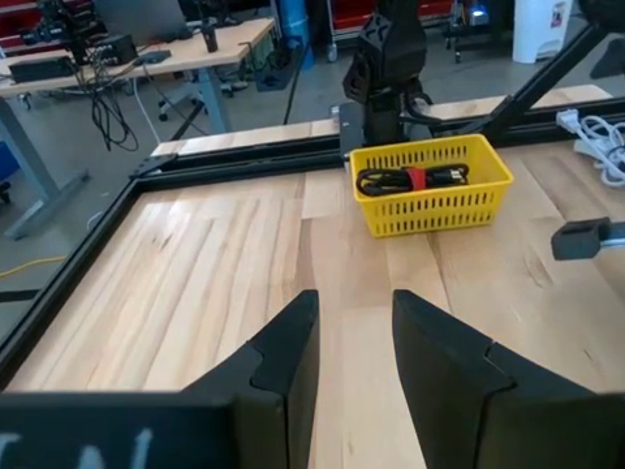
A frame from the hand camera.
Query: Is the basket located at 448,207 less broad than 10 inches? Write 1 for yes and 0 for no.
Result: 1
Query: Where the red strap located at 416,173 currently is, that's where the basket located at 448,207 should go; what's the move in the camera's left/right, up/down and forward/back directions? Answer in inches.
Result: 1.1 inches left, 1.4 inches up and 0.6 inches forward.
